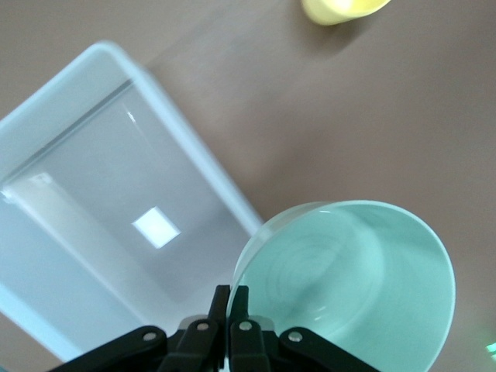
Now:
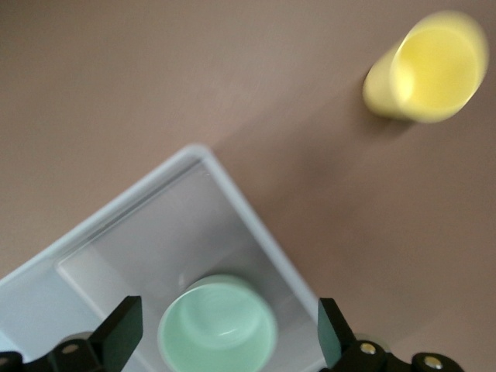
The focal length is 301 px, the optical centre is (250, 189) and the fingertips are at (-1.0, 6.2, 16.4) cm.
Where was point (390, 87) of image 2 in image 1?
out of view
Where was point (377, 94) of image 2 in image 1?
[313, 6]
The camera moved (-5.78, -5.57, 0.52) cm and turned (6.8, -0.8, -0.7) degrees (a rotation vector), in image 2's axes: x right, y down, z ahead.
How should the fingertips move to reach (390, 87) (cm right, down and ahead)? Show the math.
Match in image 1: out of view, so can't triangulate
Depth ≈ 26.5 cm
Right of the camera ≈ 12.5 cm
Down from the camera ≈ -9.1 cm
Offset = (right, down, depth) - fingertips = (12.5, -9.1, 26.5) - (-1.0, 6.2, 16.4) = (13.5, -15.3, 10.1) cm
Between the fingers? no
